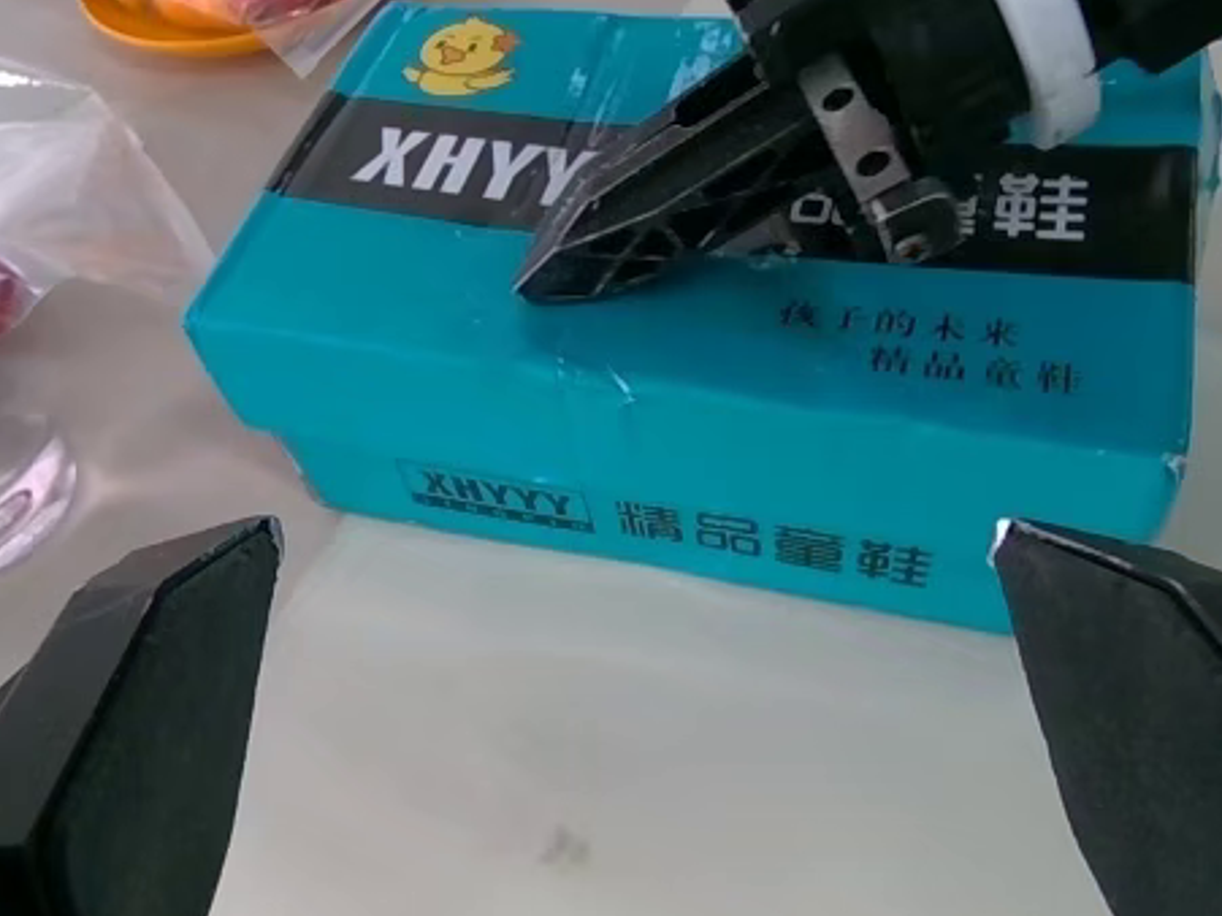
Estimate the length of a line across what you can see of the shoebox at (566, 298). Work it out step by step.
Actual size ≈ 22.2 cm
Edge pixels: (217, 267), (1194, 355)
Size in pixels = sqrt((1194 - 217)^2 + (355 - 267)^2) = 981 px
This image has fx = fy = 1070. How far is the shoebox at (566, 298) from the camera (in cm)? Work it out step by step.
Depth = focal length * actual size / size in pixels = 1070 * 22.2 / 981 = 24.2 cm
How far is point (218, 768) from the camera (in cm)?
8.4
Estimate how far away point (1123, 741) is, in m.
0.08
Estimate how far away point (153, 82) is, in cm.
47.5
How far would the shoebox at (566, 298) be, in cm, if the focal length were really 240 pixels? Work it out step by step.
Depth = focal length * actual size / size in pixels = 240 * 22.2 / 981 = 5.4 cm
